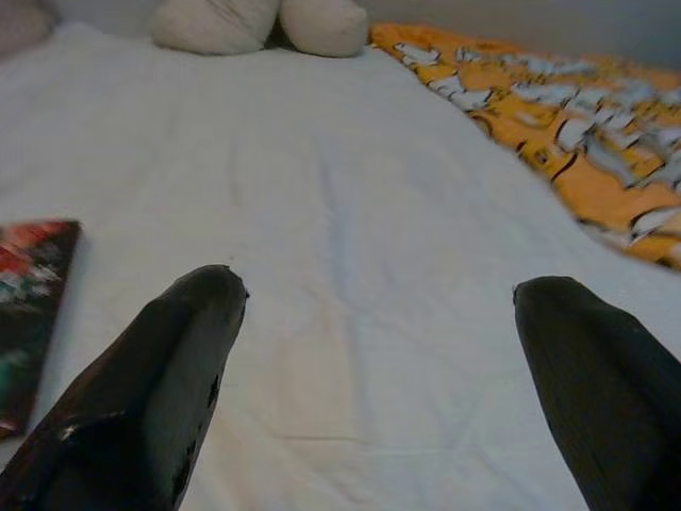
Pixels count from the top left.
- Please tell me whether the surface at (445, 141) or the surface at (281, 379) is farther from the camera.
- The surface at (445, 141).
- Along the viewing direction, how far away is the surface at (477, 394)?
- 10in.
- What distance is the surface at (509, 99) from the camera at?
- 30in.
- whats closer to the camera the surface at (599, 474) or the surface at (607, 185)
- The surface at (599, 474).
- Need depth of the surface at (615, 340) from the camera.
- 3in.
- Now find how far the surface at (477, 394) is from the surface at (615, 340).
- 8in.
